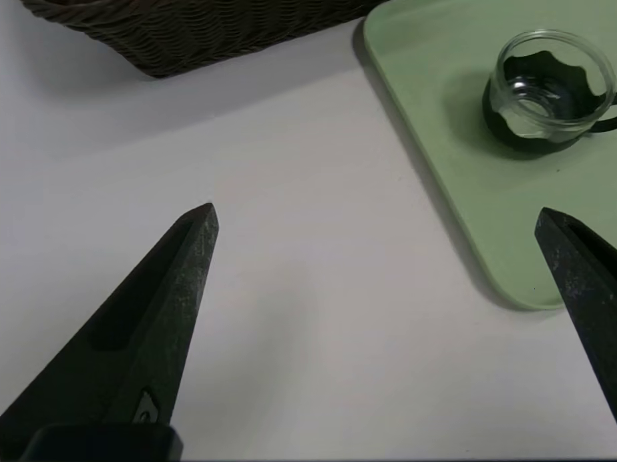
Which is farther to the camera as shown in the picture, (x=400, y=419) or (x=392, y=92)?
(x=392, y=92)

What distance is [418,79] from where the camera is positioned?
12.80 inches

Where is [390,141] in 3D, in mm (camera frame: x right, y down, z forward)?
(60, -65, 310)

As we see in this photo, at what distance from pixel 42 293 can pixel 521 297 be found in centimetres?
30.4

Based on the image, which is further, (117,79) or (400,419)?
(117,79)

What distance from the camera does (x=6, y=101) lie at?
0.35 m

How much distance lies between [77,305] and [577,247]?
28.3 cm

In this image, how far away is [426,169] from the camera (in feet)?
0.98

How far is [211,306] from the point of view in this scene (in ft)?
0.90

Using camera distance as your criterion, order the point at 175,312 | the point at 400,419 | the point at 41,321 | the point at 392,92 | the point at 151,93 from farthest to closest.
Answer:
the point at 151,93
the point at 392,92
the point at 41,321
the point at 400,419
the point at 175,312

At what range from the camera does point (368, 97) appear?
0.33 m

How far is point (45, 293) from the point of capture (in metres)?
0.29

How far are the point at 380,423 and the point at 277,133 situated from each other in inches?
8.15

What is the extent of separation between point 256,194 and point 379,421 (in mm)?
166

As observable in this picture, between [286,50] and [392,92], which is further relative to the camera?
[286,50]

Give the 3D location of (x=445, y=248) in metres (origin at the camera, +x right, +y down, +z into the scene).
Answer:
(0.090, 0.011, 0.277)

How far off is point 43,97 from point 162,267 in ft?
1.06

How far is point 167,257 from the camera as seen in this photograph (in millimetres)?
101

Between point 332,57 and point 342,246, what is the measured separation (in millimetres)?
161

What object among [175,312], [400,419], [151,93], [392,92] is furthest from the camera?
[151,93]

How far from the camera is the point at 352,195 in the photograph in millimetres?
296

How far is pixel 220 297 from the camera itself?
10.90 inches

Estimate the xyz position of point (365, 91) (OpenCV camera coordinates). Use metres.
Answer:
(0.044, -0.107, 0.328)
